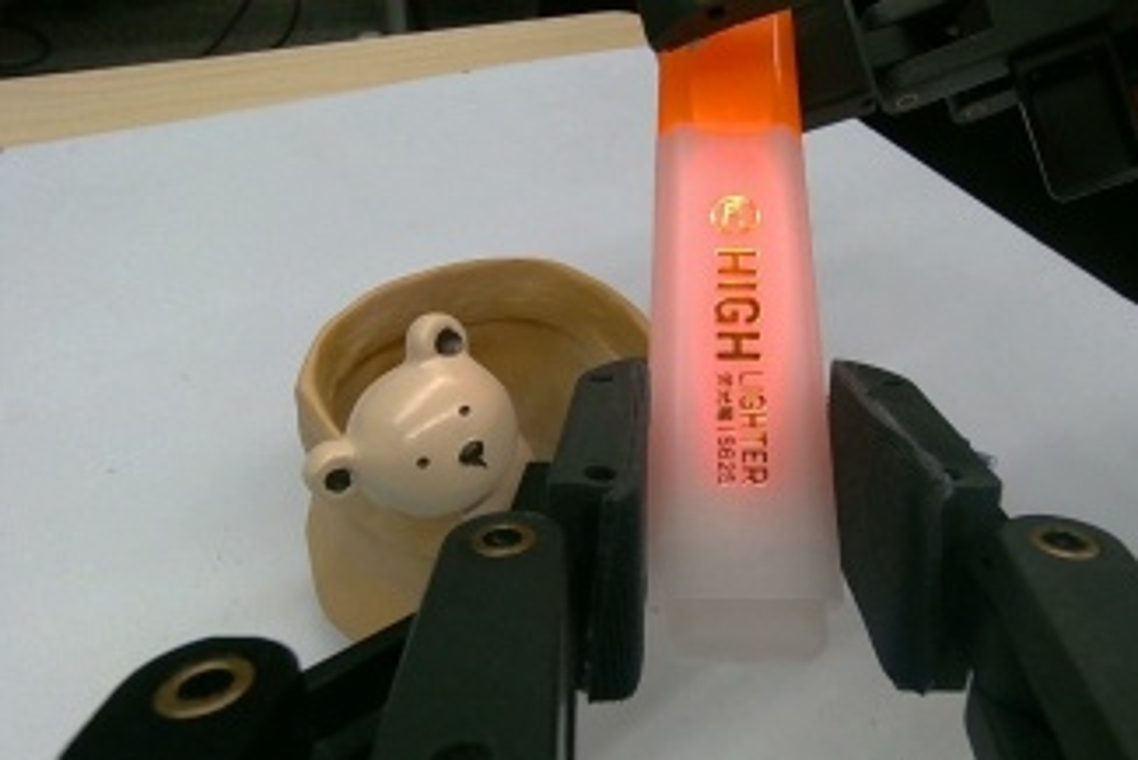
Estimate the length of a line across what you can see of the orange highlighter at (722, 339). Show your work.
True size: about 2.2 cm
Edge pixels: (654, 345), (818, 332)
Apparent size = sqrt((818 - 654)^2 + (345 - 332)^2) = 165 px
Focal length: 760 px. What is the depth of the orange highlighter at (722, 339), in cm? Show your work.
Depth = focal length * true size / apparent size = 760 * 2.2 / 165 = 10.1 cm
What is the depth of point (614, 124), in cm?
39.1
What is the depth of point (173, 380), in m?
0.235
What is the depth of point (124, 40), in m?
1.480
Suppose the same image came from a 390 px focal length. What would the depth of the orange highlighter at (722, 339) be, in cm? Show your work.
Depth = focal length * true size / apparent size = 390 * 2.2 / 165 = 5.2 cm
